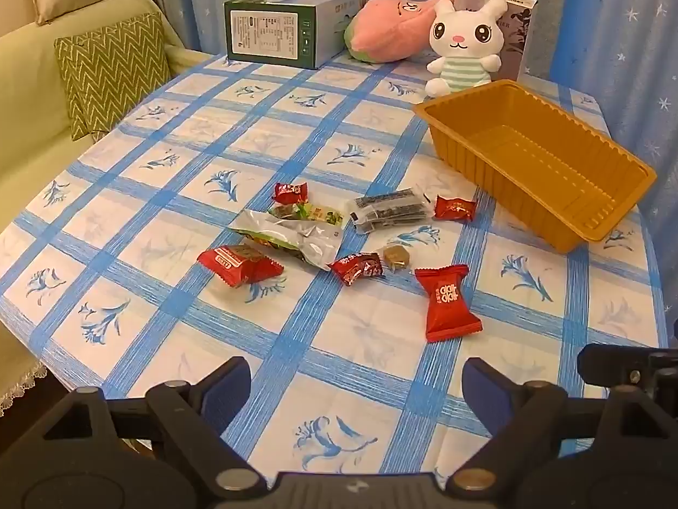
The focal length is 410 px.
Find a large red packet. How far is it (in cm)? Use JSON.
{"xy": [446, 302], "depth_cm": 33.4}
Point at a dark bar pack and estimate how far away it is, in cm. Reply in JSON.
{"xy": [388, 208], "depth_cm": 41.3}
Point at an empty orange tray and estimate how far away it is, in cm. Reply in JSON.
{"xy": [481, 108], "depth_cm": 53.1}
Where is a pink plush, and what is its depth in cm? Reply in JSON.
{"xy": [394, 27], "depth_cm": 64.6}
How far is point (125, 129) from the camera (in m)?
0.553
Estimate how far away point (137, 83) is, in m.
1.140
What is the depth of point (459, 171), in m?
0.492
